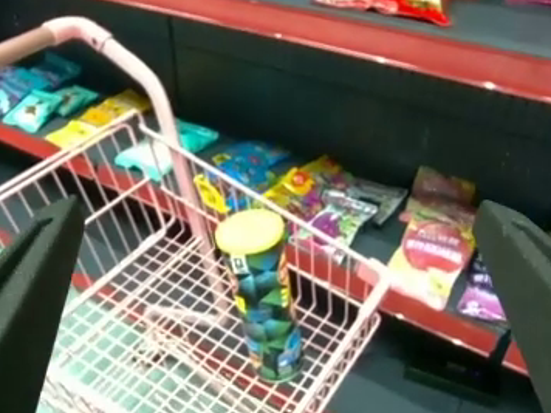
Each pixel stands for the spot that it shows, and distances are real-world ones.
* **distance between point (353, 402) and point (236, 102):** 71 centimetres
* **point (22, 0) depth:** 133 centimetres
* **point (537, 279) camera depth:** 10 centimetres
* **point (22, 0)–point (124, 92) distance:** 41 centimetres
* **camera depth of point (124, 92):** 126 centimetres
